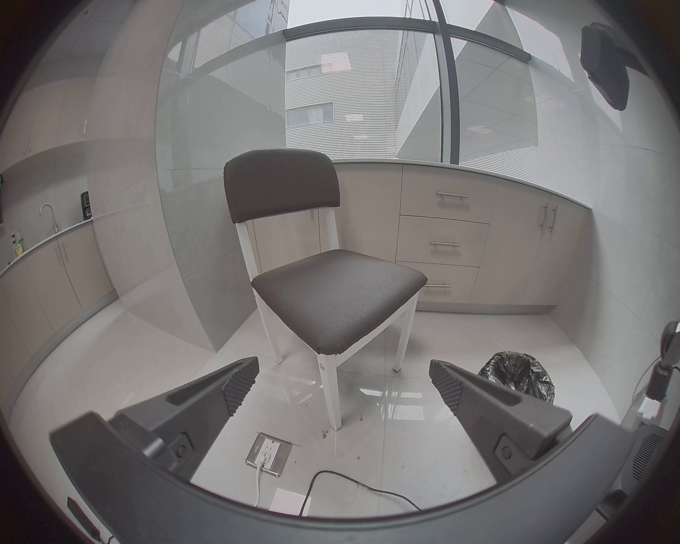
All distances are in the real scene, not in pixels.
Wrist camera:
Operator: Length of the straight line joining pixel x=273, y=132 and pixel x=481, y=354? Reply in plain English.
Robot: Somewhere around 179.1 centimetres.
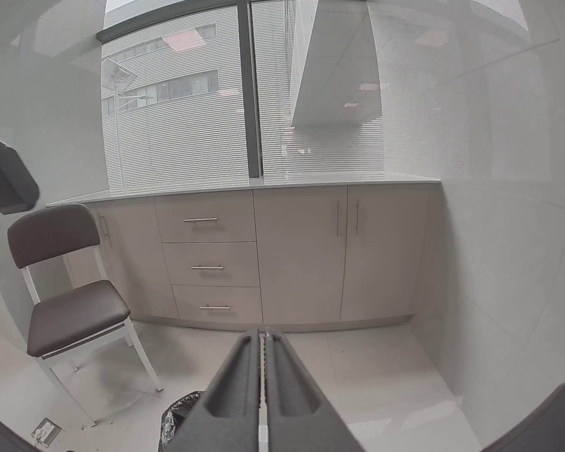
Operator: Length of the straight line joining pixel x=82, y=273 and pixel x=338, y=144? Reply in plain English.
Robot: Somewhere around 176.8 centimetres.
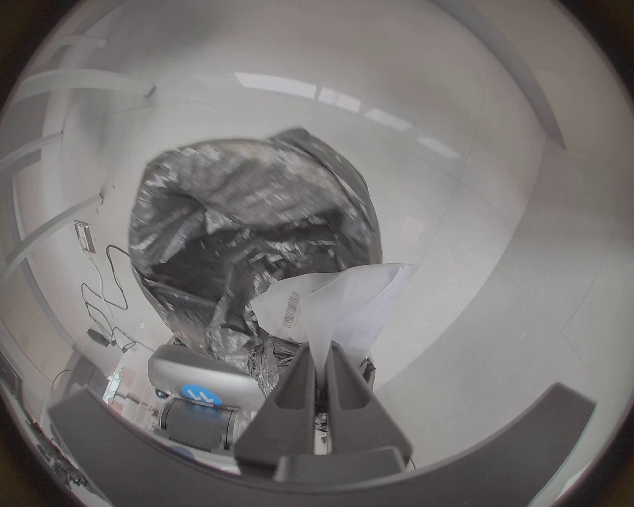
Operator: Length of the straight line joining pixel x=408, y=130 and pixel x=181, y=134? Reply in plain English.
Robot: Somewhere around 46.4 centimetres.
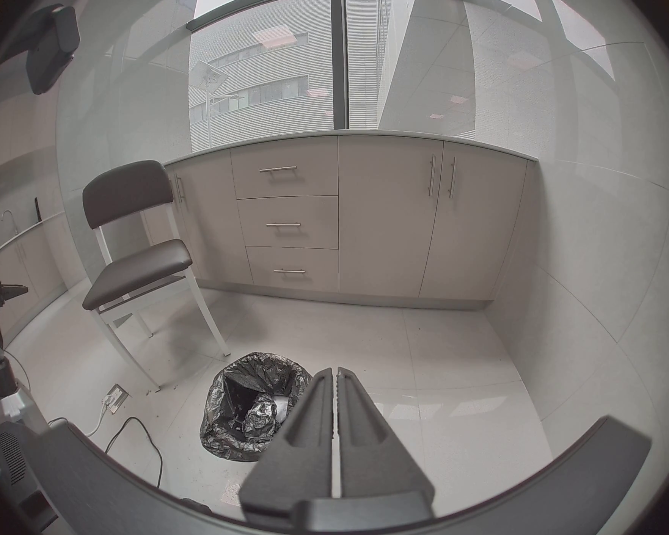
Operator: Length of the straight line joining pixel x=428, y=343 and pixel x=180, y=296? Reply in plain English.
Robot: Somewhere around 145.4 centimetres.
